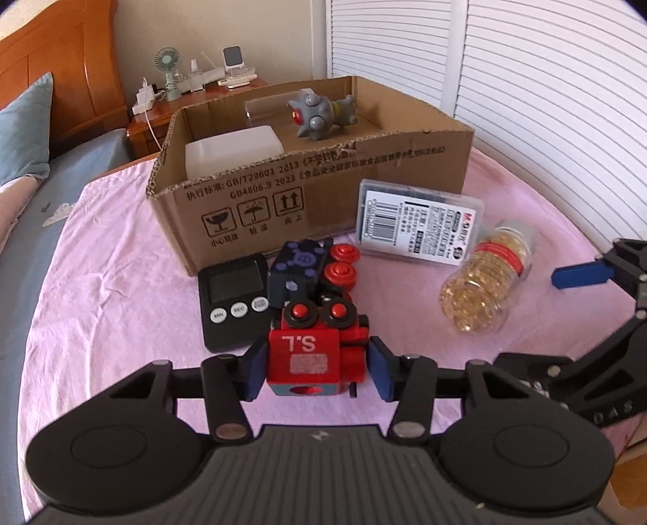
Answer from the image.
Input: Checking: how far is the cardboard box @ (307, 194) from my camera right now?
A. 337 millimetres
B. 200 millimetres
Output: B
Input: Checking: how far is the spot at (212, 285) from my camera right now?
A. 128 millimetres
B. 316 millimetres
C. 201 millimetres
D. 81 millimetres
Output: C
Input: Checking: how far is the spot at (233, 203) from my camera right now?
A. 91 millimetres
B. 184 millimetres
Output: B
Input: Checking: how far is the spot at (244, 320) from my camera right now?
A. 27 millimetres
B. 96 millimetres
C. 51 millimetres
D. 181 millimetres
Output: D
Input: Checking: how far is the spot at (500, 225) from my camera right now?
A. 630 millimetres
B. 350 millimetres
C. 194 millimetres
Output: C
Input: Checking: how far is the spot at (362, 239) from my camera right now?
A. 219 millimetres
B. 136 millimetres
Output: A
